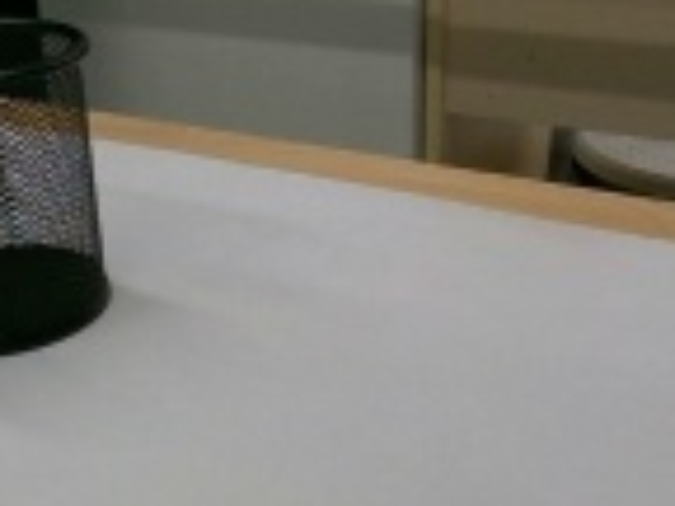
closest to lens, pixel (442,288) or pixel (480,86) = Pixel (442,288).
point-to-point distance pixel (232,349)–pixel (471,222) = 14 centimeters.
range offset pixel (325,114) behind pixel (471,222) = 122 centimeters.
pixel (232,349) distance from viewpoint = 35 centimeters.
pixel (260,363) camera range = 34 centimeters.
pixel (602,344) z-depth = 35 centimeters.
range pixel (325,114) to pixel (480,86) = 25 centimeters.
